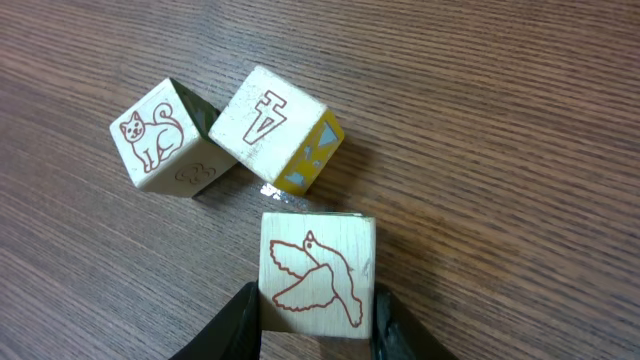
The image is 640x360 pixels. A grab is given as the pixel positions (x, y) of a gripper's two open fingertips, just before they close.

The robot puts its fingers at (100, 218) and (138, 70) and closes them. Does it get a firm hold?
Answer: No

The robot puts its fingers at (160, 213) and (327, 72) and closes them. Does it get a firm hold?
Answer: Yes

